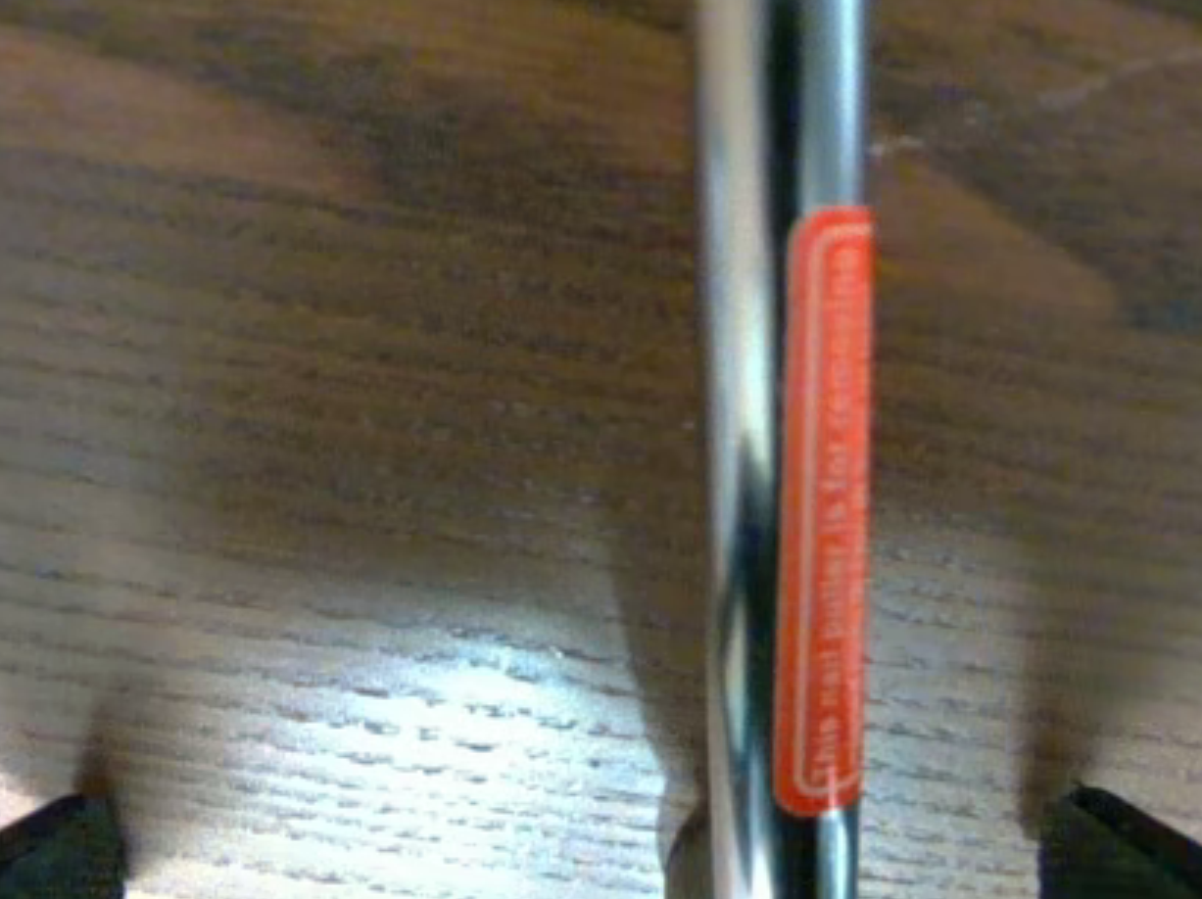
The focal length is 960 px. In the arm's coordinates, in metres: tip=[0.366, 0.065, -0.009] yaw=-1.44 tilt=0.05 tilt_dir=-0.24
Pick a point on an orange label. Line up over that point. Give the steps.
Orange label: pixel (830, 245)
Going straight down, the gripper lands at: (596, 809)
Offset right in the picture ~ 0.014 m
Offset up in the picture ~ 0.061 m
Picture right, in the arm's axes = (cos(yaw), sin(yaw)) = (cos(-1.44), sin(-1.44)) = (0.130, -0.991)
Picture up, in the arm's axes = (-sin(yaw), cos(yaw)) = (0.991, 0.130)
Move = offset right * picture right + offset up * picture up = 0.014 * (0.130, -0.991) + 0.061 * (0.991, 0.130) = (0.062, -0.006) m
Goal = tip + move = (0.366, 0.065) + (0.062, -0.006) = (0.428, 0.059) m
Distance to move = sqrt(0.062**2 + (-0.006)**2) = 0.062 m
Lined up already (within 0.02 m)? 0.062 >= 0.02, so no
